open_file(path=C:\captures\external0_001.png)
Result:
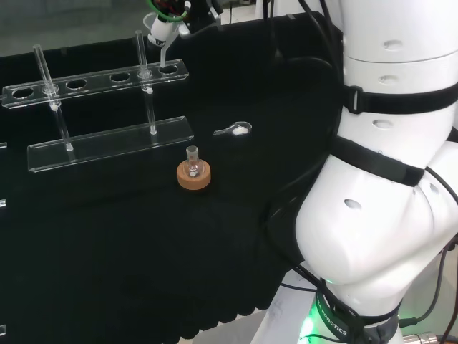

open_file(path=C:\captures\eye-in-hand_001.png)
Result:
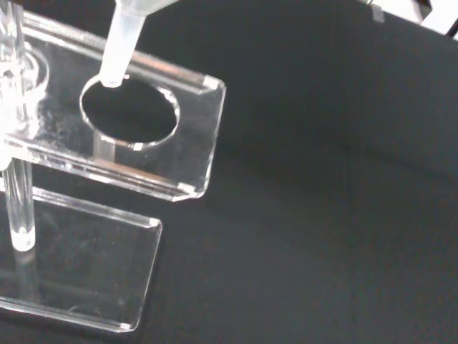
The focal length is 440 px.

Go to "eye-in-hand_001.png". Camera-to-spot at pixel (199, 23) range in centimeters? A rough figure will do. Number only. 56
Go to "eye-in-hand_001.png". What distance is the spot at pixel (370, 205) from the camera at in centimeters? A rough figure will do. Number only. 49
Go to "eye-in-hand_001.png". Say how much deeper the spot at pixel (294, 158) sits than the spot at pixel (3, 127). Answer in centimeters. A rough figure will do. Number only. 31
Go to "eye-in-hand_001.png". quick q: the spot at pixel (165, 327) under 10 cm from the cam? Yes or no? no
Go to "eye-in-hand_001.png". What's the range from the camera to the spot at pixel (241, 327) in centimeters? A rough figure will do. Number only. 36
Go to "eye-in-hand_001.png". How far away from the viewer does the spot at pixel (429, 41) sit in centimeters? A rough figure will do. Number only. 74
